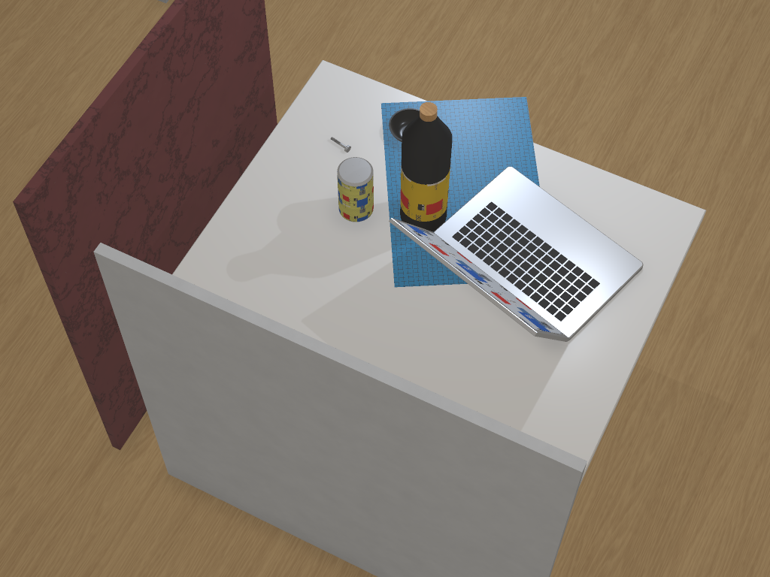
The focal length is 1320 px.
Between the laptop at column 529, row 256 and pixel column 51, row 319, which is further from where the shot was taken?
pixel column 51, row 319
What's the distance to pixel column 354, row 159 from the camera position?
2.41 meters
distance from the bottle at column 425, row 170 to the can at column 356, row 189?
0.15 meters
